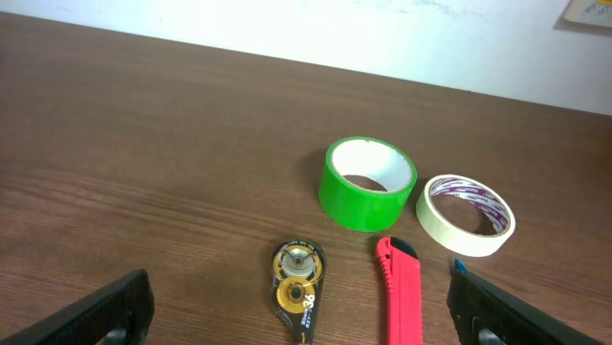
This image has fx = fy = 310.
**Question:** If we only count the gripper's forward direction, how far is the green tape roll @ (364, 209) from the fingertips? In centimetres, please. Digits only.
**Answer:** 17.0

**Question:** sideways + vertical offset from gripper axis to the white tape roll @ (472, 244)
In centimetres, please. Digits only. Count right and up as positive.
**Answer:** (15.5, -10.8)

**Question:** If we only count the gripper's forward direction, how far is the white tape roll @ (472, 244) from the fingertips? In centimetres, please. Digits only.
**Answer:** 16.0

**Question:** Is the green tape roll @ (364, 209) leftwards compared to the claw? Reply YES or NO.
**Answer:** NO

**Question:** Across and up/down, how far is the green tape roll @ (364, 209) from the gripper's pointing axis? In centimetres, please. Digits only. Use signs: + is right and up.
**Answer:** (5.4, -7.6)

